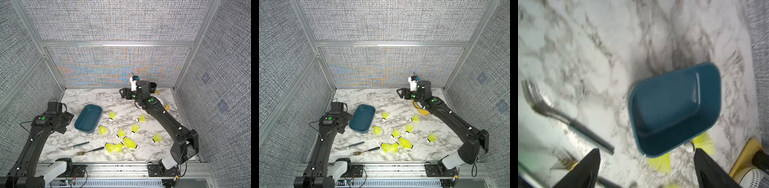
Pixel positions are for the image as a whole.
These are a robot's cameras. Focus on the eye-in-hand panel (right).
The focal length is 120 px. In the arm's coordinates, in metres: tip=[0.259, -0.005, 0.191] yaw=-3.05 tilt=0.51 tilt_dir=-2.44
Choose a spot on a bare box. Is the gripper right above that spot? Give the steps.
Bare box: pixel (710, 97)
Where the gripper would land: (610, 98)
Gap right in the image ≈ 0.262 m
Gap up in the image ≈ -0.015 m
Image right, in the arm's axes = (cos(yaw), sin(yaw)) = (cos(-3.05), sin(-3.05)) = (-0.996, -0.091)
Image up, in the arm's axes = (-sin(yaw), cos(yaw)) = (0.091, -0.996)
Move = gap right × image right + gap up × image up = 0.262 × (-0.996, -0.091) + (-0.015) × (0.091, -0.996) = (-0.262, -0.009) m
New position = tip + move = (0.259, -0.005) + (-0.262, -0.009) = (-0.003, -0.014) m
Length of the move = √((-0.262)² + (-0.009)²) = 0.262 m
Lined up (within 0.02 m)? 0.262 ≥ 0.02, so no
